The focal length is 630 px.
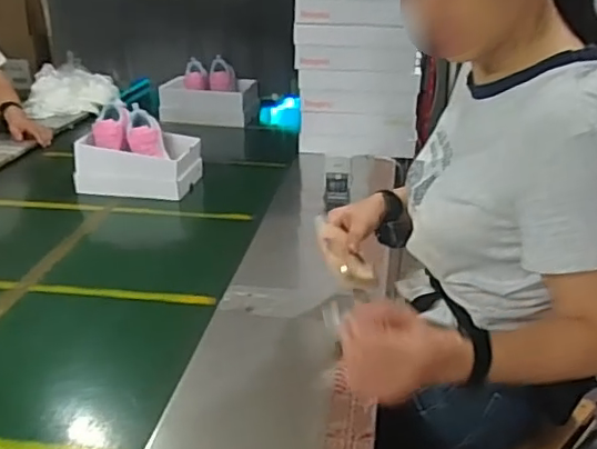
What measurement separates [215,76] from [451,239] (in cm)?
145.0

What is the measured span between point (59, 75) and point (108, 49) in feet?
0.622

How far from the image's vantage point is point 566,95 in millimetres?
675

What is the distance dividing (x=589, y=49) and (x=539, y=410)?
532 mm

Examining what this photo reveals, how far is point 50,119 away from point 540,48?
5.391ft

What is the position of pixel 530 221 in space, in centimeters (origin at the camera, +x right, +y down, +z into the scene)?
(25.9, -0.3, 69.9)

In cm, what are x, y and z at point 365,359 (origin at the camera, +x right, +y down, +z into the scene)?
(6.3, 12.7, 59.1)

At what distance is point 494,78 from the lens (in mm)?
786

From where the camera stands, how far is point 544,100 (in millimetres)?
702

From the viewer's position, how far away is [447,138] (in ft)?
2.896

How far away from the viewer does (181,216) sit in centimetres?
148.5

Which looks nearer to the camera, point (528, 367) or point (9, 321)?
point (528, 367)

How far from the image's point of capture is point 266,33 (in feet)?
6.832

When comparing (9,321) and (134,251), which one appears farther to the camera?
(134,251)

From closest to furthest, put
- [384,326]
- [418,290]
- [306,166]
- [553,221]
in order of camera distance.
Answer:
[384,326], [553,221], [418,290], [306,166]

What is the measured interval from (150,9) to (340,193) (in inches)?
44.45

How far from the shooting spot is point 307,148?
5.544 feet

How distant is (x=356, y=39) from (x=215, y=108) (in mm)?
627

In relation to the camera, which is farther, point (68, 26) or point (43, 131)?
point (68, 26)

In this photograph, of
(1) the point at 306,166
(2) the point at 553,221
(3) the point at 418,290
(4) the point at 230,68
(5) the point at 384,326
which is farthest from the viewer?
(4) the point at 230,68

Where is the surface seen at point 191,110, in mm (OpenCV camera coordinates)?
(-352, -373, 2061)

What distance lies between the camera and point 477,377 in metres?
0.656

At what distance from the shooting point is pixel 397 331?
59.1 cm
